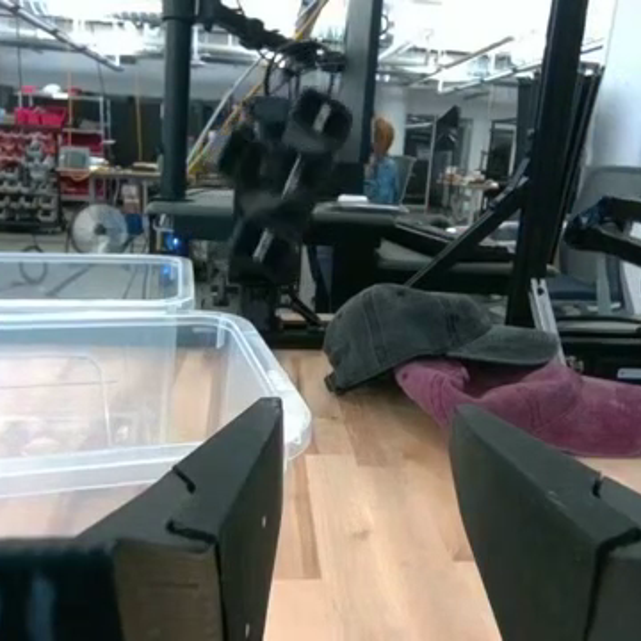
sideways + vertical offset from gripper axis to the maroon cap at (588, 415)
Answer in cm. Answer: 21.1 centimetres to the right, 18.0 centimetres down
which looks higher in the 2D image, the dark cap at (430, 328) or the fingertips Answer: The dark cap at (430, 328)
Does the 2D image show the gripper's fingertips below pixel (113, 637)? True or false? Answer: False
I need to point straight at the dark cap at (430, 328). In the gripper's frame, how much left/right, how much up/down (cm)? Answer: 8.7 centimetres to the right, 12.9 centimetres down
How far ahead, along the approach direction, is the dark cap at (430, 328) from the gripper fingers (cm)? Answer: 40.1 centimetres
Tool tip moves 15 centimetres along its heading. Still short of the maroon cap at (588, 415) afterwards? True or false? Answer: True
